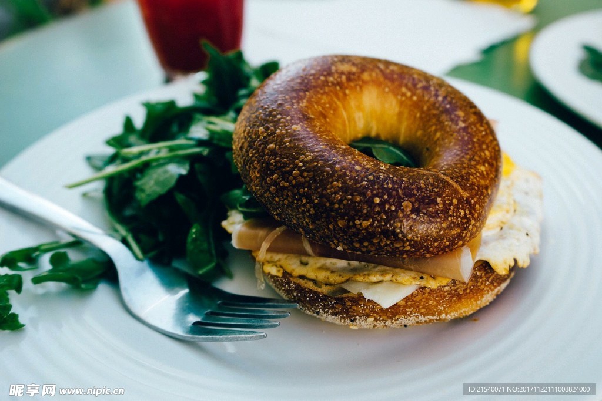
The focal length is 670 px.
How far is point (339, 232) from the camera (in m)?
0.25
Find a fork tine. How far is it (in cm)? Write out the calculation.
Position in the image: (235, 323)
Opposite edges: (193, 322), (279, 324)
Apparent span = sqrt((279 - 193)^2 + (324 - 322)^2) = 86 px
Real span: about 3.4 cm
Distance = focal length * real span / apparent span = 670 * 3.4 / 86 = 26.5 cm
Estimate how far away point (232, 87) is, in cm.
37.7
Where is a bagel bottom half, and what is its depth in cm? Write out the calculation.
Position in the image: (401, 310)
Opposite edges: (276, 291), (507, 283)
Apparent span = sqrt((507 - 276)^2 + (291 - 283)^2) = 231 px
Real span: about 9.2 cm
Distance = focal length * real span / apparent span = 670 * 9.2 / 231 = 26.7 cm
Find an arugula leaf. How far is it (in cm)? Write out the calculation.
Position in the image: (74, 271)
Opposite edges: (32, 277), (111, 269)
Apparent span = sqrt((111 - 32)^2 + (277 - 269)^2) = 79 px
Real span: about 3.4 cm
Distance = focal length * real span / apparent span = 670 * 3.4 / 79 = 28.8 cm
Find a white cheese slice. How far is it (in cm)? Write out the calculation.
Position in the image: (380, 291)
Opposite edges: (341, 286), (417, 289)
Apparent span = sqrt((417 - 341)^2 + (289 - 286)^2) = 76 px
Real span: about 2.9 cm
Distance = focal length * real span / apparent span = 670 * 2.9 / 76 = 25.6 cm
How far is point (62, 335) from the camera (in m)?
0.26
